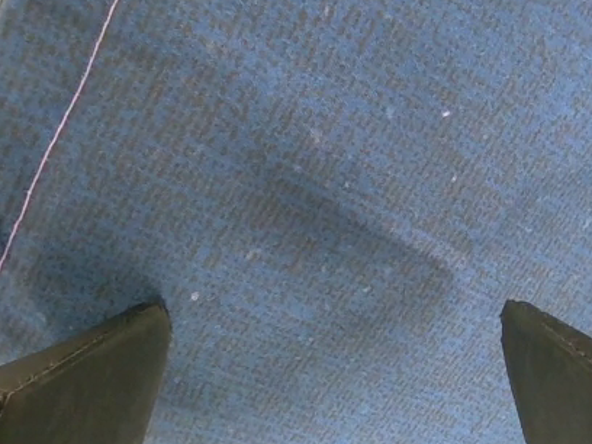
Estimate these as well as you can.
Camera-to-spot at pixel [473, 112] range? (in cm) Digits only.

14.6

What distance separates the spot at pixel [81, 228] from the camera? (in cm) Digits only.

14.1

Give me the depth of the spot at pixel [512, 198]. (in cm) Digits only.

15.7

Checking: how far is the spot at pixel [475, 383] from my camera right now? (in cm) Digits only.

17.7

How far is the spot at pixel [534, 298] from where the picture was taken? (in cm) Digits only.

17.0

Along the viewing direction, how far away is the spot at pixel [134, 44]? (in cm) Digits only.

12.9

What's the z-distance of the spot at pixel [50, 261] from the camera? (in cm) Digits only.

14.2

